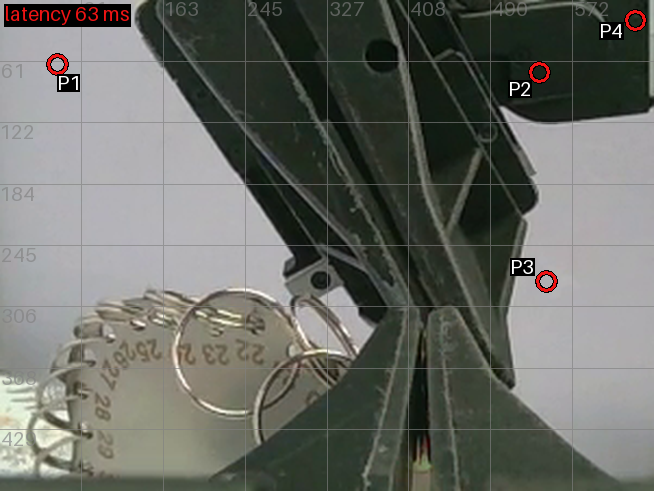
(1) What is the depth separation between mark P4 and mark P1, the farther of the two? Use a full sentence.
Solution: The difference in camera distance, mark P1 minus mark P4, is 546 millimeters.
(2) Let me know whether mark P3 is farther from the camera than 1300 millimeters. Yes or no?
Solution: no
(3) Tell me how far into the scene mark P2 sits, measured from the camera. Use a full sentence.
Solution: The photo places mark P2 at a depth of 281 millimeters.
